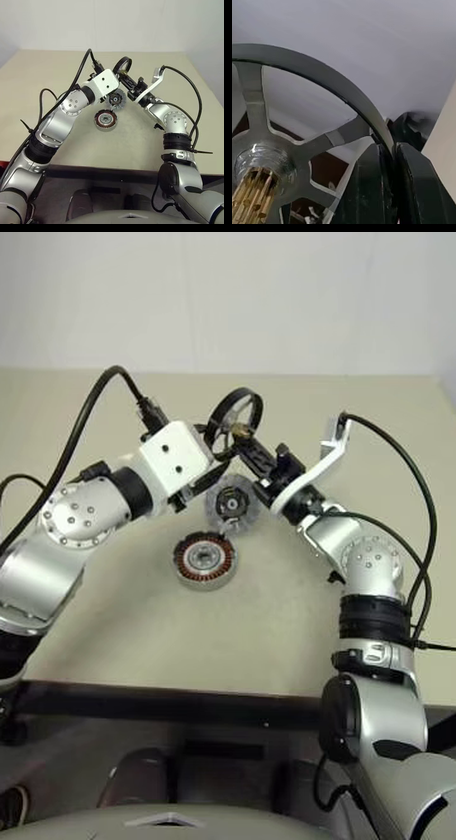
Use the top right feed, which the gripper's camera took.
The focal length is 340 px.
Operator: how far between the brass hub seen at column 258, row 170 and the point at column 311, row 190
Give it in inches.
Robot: Somewhere around 0.8 inches.
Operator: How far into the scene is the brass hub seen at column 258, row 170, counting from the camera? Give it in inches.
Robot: It's about 4.1 inches away.
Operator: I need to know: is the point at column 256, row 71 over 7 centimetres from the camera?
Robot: yep
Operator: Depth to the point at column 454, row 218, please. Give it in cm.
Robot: Its depth is about 6.8 centimetres.
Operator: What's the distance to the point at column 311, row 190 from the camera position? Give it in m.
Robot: Somewhere near 0.113 metres.
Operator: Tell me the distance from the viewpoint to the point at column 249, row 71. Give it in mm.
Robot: Its depth is about 91 millimetres.
